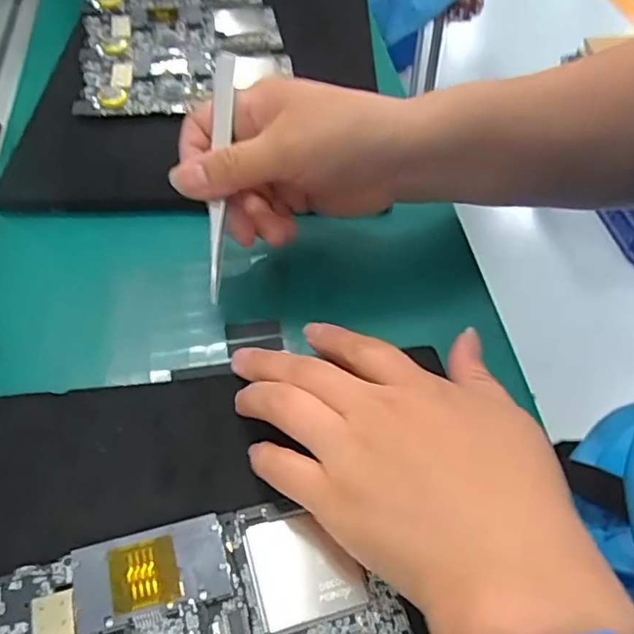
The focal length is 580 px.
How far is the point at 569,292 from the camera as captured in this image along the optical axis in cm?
117.4

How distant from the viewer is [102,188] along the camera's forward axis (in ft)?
1.211

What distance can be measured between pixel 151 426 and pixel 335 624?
11.9cm

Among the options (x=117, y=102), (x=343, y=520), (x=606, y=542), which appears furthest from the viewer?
(x=117, y=102)

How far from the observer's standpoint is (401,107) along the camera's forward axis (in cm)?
29.9

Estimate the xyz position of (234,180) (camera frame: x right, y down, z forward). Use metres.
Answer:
(-0.040, -0.065, 0.283)

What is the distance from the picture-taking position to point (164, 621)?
0.207m

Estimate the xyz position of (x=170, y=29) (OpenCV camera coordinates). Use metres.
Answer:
(-0.117, -0.228, 0.475)

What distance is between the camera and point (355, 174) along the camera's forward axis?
0.286 metres

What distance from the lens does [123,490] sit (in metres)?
0.239

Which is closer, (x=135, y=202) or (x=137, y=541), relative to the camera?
(x=137, y=541)

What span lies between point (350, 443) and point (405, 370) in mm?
44

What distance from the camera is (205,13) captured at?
493 millimetres

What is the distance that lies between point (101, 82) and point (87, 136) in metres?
0.053

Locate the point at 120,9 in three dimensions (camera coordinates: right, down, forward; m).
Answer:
(-0.161, -0.250, 0.489)

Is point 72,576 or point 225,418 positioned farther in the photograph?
point 225,418

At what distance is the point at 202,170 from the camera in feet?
0.930

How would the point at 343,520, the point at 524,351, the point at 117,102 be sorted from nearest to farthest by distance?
the point at 343,520, the point at 117,102, the point at 524,351

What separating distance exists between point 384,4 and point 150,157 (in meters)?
0.802

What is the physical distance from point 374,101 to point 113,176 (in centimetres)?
18.1

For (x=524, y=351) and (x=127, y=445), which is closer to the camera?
(x=127, y=445)

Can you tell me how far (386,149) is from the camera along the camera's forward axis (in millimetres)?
284

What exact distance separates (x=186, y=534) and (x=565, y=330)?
1141 mm
